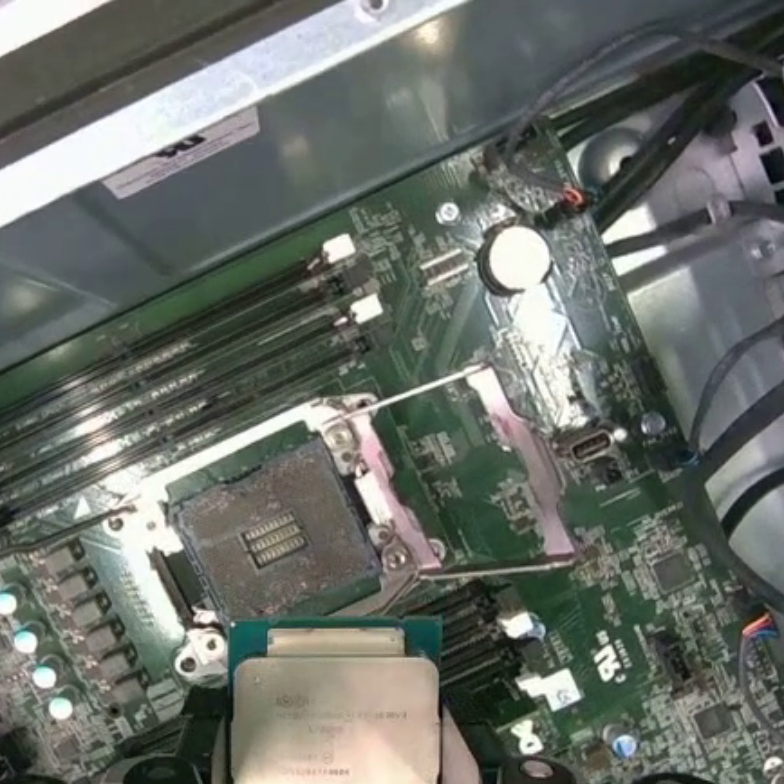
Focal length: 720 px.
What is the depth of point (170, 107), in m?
0.092
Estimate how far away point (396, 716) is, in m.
0.144
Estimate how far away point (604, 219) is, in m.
0.250
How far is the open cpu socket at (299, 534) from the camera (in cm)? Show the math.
Actual size ≈ 5.6 cm
Endpoints: (208, 577), (355, 508)
Size in the image = √((355 - 208)² + (577 - 508)²) = 162 px
Depth = focal length · actual size / size in the image = 720 · 5.6 / 162 = 24.9 cm
